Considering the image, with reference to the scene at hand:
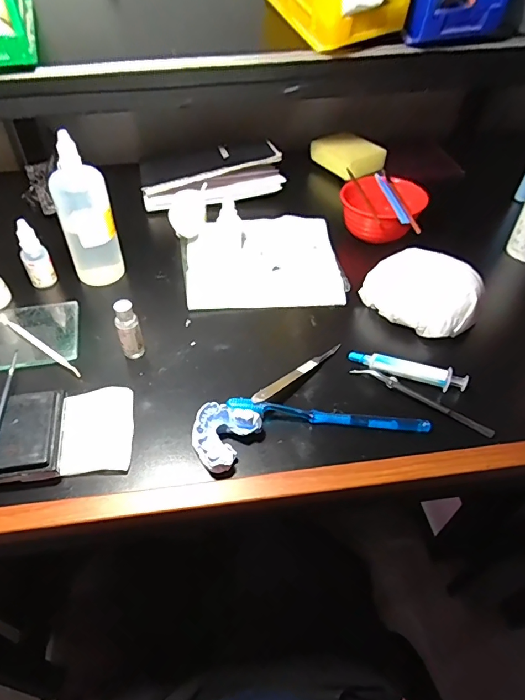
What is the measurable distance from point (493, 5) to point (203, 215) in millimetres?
387

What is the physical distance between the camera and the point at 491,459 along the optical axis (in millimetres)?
386

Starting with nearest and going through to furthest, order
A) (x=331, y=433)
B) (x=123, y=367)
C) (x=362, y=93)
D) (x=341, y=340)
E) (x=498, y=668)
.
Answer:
(x=331, y=433), (x=123, y=367), (x=341, y=340), (x=362, y=93), (x=498, y=668)

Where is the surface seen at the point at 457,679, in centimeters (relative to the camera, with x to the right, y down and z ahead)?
(46.6, 79.0, 92.1)

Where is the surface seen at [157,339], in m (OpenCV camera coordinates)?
(-0.122, -0.004, 0.502)

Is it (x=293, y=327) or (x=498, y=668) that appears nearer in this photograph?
(x=293, y=327)

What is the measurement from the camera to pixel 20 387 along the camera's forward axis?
45.2 cm

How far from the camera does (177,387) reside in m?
0.447

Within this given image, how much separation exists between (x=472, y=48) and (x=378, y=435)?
51.3 centimetres

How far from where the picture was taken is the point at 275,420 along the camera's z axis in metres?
0.415

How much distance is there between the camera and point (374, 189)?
0.671m

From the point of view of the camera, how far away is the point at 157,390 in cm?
44.0

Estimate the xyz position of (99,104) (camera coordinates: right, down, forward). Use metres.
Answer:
(-0.204, -0.284, 0.601)

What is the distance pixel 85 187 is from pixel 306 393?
33.8 centimetres

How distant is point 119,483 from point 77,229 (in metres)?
0.312

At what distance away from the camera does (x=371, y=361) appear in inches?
18.31

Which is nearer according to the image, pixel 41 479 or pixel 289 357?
pixel 41 479

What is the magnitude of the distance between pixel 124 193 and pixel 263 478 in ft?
2.047

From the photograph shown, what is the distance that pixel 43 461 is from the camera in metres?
0.347

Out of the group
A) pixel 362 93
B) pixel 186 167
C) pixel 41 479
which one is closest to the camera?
pixel 41 479

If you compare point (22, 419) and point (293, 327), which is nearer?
point (22, 419)

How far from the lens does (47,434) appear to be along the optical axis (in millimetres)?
370

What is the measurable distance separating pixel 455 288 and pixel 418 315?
0.165ft
